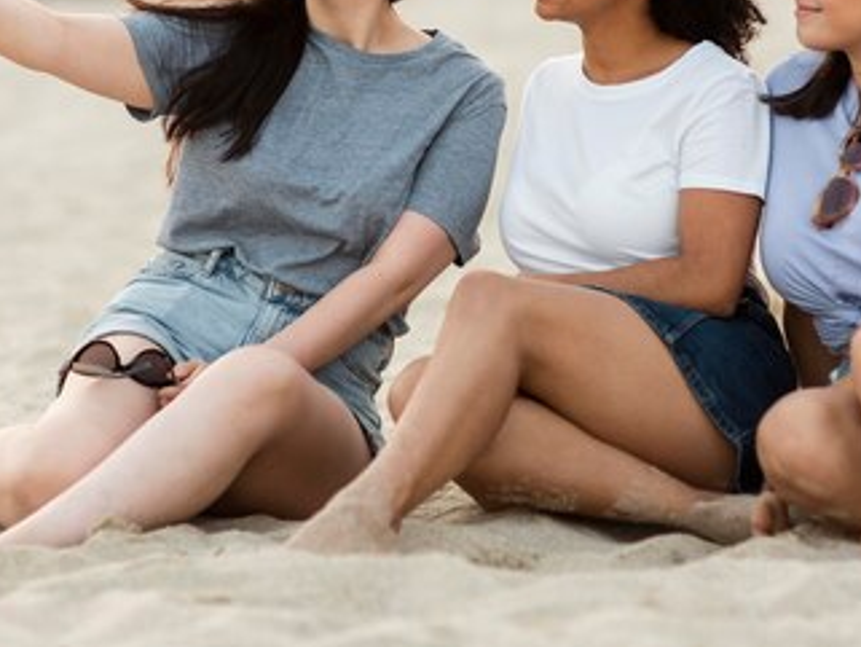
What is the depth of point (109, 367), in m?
3.736
